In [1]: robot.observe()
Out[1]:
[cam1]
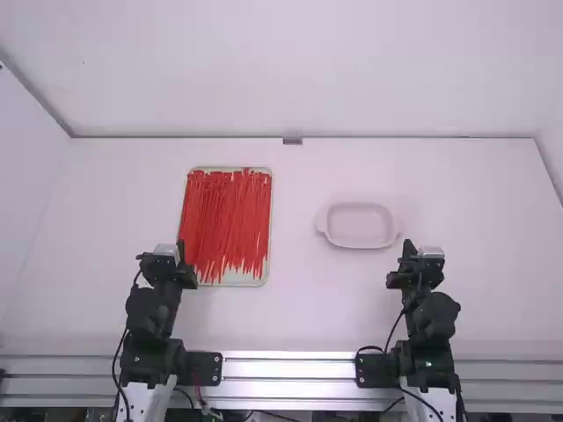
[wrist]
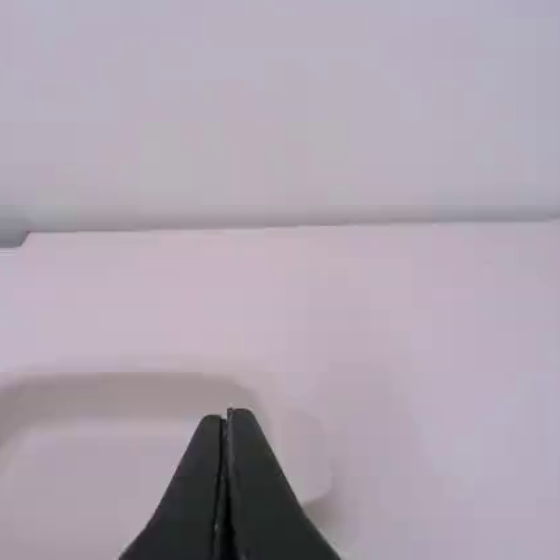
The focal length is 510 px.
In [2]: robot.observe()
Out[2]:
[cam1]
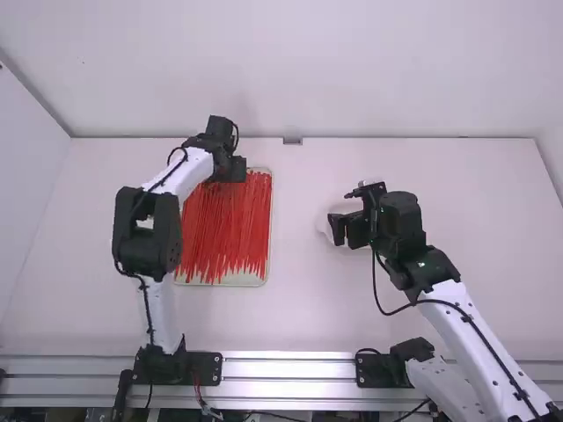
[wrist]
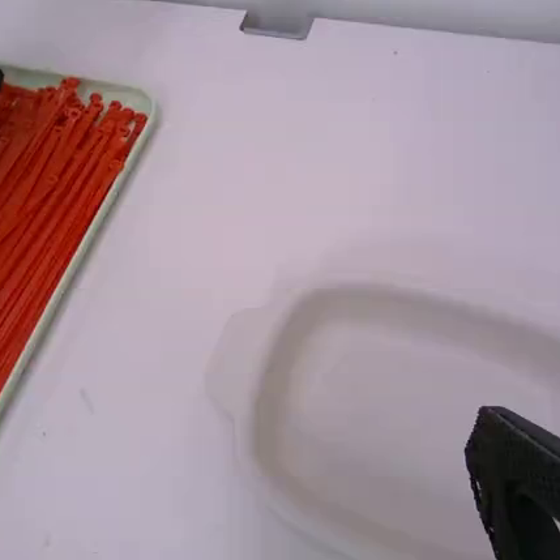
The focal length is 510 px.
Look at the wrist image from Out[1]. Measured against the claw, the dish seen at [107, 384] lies left.
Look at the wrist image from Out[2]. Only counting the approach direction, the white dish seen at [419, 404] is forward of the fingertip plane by 0.16 metres.
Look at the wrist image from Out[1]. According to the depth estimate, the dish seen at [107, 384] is 0.34 metres from the camera.
